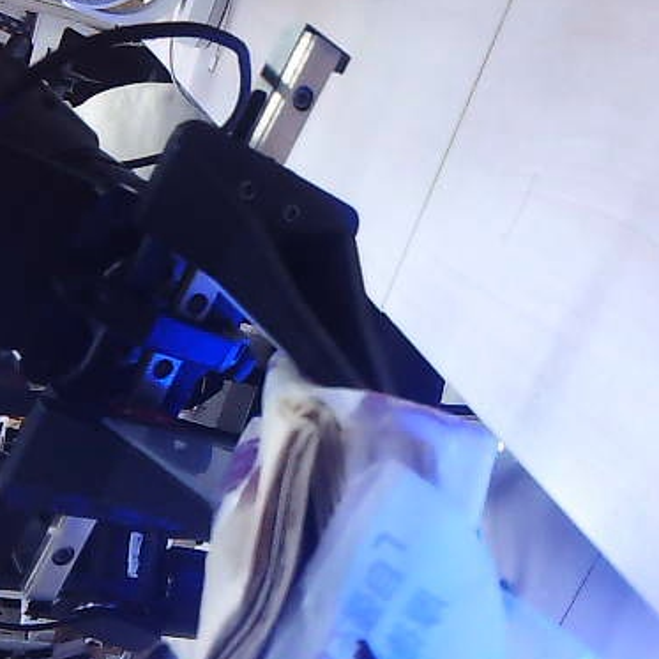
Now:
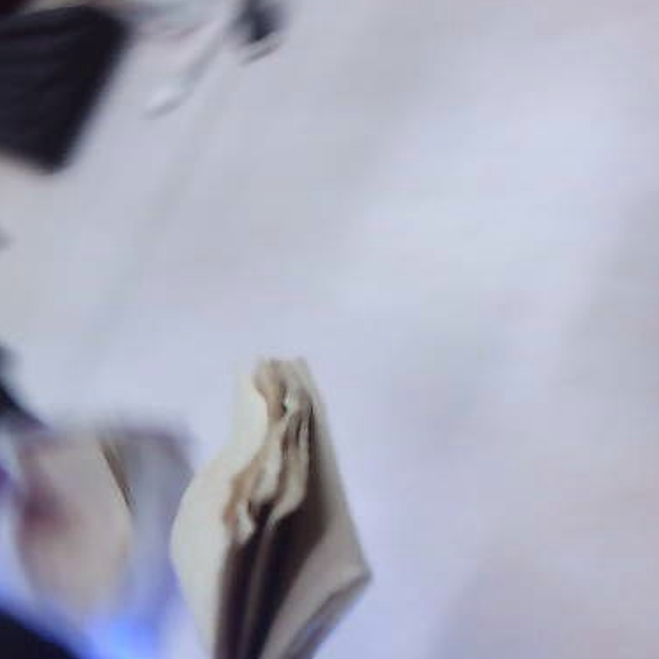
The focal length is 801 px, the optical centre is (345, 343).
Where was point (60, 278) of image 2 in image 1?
[404, 85]
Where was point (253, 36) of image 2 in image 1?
out of view
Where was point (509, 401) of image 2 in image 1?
out of view
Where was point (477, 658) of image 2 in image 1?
out of view
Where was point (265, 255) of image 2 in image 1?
out of view
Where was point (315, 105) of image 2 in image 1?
out of view
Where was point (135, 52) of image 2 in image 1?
out of view
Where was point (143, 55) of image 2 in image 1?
out of view
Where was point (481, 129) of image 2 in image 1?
out of view
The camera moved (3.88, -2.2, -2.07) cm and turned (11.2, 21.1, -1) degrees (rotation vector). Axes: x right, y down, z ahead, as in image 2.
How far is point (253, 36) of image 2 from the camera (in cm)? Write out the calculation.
Match in image 1: out of view, so can't triangulate
Estimated depth ≈ 50.2 cm
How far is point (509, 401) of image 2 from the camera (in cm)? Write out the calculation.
Match in image 1: out of view, so can't triangulate
Estimated depth ≈ 26.3 cm
